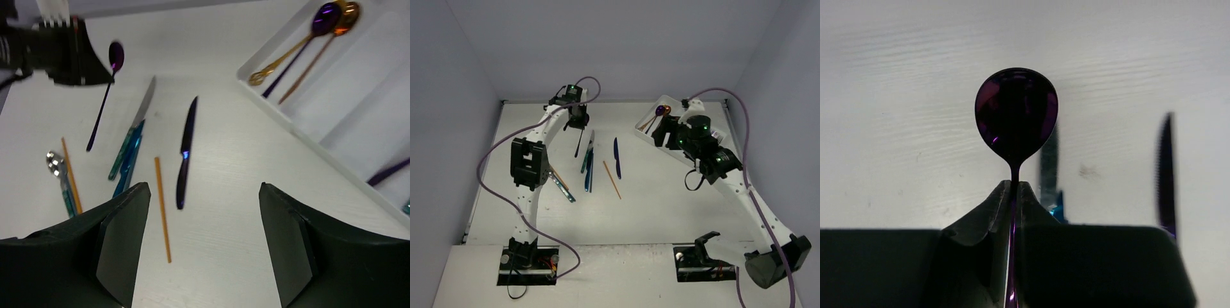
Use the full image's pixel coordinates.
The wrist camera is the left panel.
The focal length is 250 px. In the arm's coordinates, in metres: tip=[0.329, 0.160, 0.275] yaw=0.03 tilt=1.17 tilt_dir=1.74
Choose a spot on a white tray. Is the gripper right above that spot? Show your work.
White tray: at (359, 84)
Going straight down, the gripper lands at: (257, 214)
Offset right in the picture ≈ 0.173 m
Offset up in the picture ≈ 0.196 m
Picture right, in the arm's axes = (cos(yaw), sin(yaw)) = (cos(0.03), sin(0.03)) = (1.000, 0.030)
Picture up, in the arm's axes = (-sin(yaw), cos(yaw)) = (-0.030, 1.000)
Move = offset right × picture right + offset up × picture up = 0.173 × (1.000, 0.030) + 0.196 × (-0.030, 1.000) = (0.167, 0.201) m
Goal = tip + move = (0.329, 0.160) + (0.167, 0.201) = (0.496, 0.361) m
Length of the move = √(0.167² + 0.201²) = 0.261 m
Lined up (within 0.02 m)? 0.261 ≥ 0.02, so no
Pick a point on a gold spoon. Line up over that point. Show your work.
Gold spoon: at (347, 14)
Going straight down, the gripper lands at: (257, 214)
Offset right in the picture ≈ 0.170 m
Offset up in the picture ≈ 0.316 m
Picture right, in the arm's axes = (cos(yaw), sin(yaw)) = (cos(0.03), sin(0.03)) = (1.000, 0.030)
Picture up, in the arm's axes = (-sin(yaw), cos(yaw)) = (-0.030, 1.000)
Move = offset right × picture right + offset up × picture up = 0.170 × (1.000, 0.030) + 0.316 × (-0.030, 1.000) = (0.161, 0.321) m
Goal = tip + move = (0.329, 0.160) + (0.161, 0.321) = (0.490, 0.481) m
Length of the move = √(0.161² + 0.321²) = 0.359 m
Lined up to begin with (within 0.02 m)? 0.359 ≥ 0.02, so no
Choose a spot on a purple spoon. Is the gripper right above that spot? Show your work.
Purple spoon: at (326, 16)
Going straight down, the gripper lands at: (257, 214)
Offset right in the picture ≈ 0.139 m
Offset up in the picture ≈ 0.318 m
Picture right, in the arm's axes = (cos(yaw), sin(yaw)) = (cos(0.03), sin(0.03)) = (1.000, 0.030)
Picture up, in the arm's axes = (-sin(yaw), cos(yaw)) = (-0.030, 1.000)
Move = offset right × picture right + offset up × picture up = 0.139 × (1.000, 0.030) + 0.318 × (-0.030, 1.000) = (0.129, 0.322) m
Goal = tip + move = (0.329, 0.160) + (0.129, 0.322) = (0.458, 0.482) m
Length of the move = √(0.129² + 0.322²) = 0.347 m
Lined up (within 0.02 m)? 0.347 ≥ 0.02, so no
